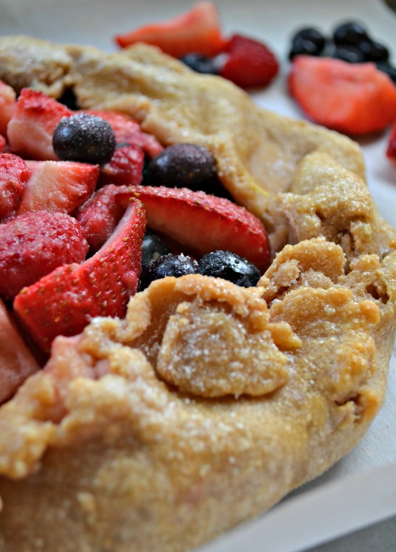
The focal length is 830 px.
Can you tell if the halved strawberry at 87,284 is closer to the camera than the blueberry at 183,167? Answer: Yes
Estimate the real-world distance between the halved strawberry at 87,284 and the point at 151,385. Measure in inches. A rough figure will do. Spell it out. Answer: One inch
Could you estimate how far the sliced strawberry at 203,221 is from the camera (inches)? A rough figure will do. Spell it out. Answer: Seven inches
